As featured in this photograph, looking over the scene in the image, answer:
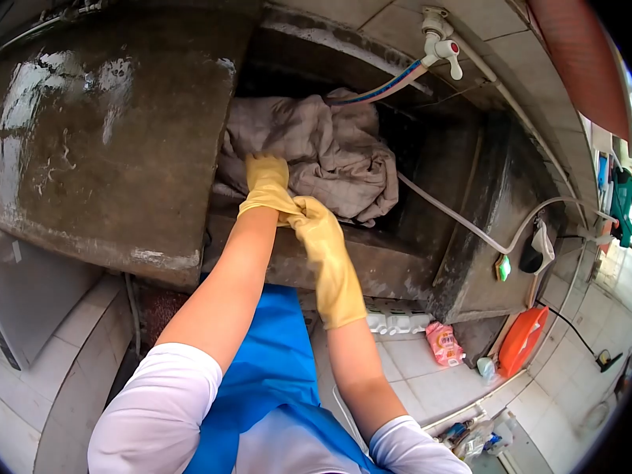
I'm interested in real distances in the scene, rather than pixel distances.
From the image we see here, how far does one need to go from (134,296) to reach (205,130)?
3.944ft

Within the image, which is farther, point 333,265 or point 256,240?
point 333,265

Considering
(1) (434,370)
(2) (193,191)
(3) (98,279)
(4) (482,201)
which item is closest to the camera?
(2) (193,191)

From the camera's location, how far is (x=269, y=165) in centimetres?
46.7

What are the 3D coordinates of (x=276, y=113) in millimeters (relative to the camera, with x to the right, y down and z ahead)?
(-100, -331, 587)

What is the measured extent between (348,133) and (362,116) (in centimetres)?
6.9

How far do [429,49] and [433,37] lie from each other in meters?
0.03

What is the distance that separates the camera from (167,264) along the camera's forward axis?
0.39m

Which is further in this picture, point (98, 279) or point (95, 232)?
point (98, 279)

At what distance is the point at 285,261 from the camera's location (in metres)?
0.54

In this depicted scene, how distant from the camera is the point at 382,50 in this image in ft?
1.35

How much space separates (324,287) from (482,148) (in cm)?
58.8

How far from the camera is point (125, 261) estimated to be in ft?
1.18

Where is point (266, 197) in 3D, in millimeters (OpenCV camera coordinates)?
(-77, -62, 373)

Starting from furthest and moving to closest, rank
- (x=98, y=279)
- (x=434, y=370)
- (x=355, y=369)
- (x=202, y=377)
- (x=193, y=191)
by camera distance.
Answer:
(x=434, y=370) > (x=98, y=279) > (x=193, y=191) > (x=355, y=369) > (x=202, y=377)

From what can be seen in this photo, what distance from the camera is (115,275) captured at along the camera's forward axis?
0.93 meters

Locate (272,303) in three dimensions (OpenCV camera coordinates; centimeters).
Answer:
(-12.9, 20.5, 71.5)

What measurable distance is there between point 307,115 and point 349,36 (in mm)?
241

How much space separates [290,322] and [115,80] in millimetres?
724

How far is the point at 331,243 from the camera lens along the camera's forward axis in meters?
0.39

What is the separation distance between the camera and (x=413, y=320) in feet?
4.46

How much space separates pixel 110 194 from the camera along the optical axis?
325mm
